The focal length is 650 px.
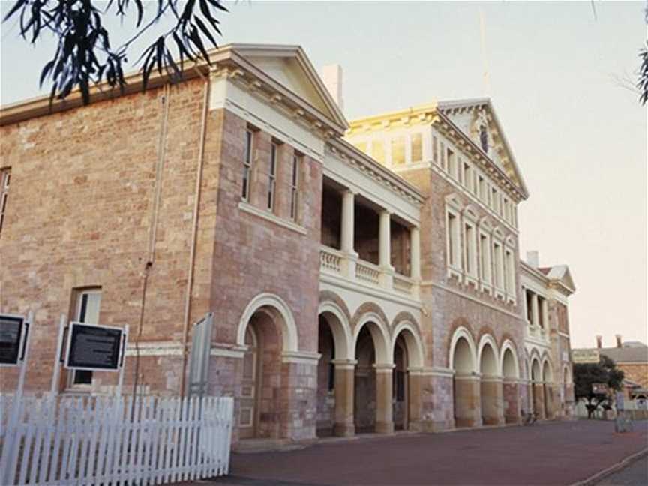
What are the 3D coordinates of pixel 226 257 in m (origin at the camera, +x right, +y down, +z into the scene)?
(-1.92, 0.29, 12.77)

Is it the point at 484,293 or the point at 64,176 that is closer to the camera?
the point at 64,176

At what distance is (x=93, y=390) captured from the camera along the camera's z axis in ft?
42.6

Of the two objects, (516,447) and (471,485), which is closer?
(471,485)

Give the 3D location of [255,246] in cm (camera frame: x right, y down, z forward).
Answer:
(-144, 7, 1370)

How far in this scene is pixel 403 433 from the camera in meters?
19.5

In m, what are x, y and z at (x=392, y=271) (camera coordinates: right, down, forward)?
(2.11, 0.86, 20.05)

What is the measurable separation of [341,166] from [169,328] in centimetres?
782

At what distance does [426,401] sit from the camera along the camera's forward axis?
819 inches

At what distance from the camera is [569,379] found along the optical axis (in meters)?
41.1

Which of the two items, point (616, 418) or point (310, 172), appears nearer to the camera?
point (310, 172)

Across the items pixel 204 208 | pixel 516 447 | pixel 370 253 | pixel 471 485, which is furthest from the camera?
pixel 370 253

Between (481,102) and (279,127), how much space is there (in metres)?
15.2

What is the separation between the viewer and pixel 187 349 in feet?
39.8

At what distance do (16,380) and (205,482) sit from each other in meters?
7.19

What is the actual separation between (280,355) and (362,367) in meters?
8.79

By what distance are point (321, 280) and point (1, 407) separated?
10.0m

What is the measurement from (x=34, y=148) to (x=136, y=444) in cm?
999

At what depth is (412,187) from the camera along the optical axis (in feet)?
71.1

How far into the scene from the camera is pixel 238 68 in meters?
13.4

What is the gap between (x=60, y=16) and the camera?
360 cm

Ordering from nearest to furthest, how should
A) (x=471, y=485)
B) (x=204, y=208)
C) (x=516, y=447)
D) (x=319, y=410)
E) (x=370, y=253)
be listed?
1. (x=471, y=485)
2. (x=204, y=208)
3. (x=516, y=447)
4. (x=319, y=410)
5. (x=370, y=253)

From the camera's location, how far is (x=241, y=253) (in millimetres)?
13273
